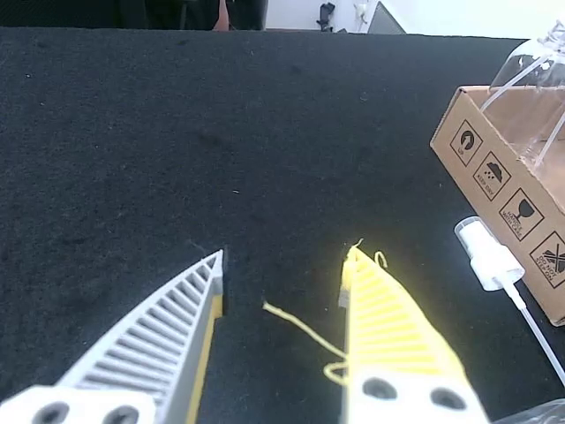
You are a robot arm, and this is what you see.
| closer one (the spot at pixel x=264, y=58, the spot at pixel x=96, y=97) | spot at pixel x=96, y=97 |
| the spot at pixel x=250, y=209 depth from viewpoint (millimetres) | 263 |
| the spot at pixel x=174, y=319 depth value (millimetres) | 100 |
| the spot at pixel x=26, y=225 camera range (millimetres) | 236 |
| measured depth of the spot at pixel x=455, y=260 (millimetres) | 256 |
